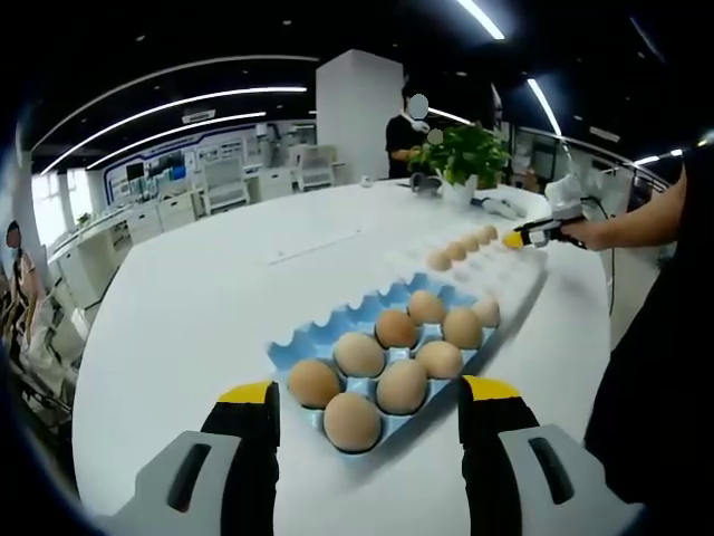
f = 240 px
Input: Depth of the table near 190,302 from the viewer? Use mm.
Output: Roughly 330 millimeters from the viewpoint.
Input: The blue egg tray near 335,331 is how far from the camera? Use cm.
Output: That's 25.6 centimeters.
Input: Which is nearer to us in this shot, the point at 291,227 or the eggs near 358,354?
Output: the eggs near 358,354
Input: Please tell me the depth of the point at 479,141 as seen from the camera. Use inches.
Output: Close to 26.8 inches.
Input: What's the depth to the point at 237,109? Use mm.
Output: The depth is 4495 millimeters.
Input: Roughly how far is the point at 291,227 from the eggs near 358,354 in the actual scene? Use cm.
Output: The distance is about 51.9 centimeters.
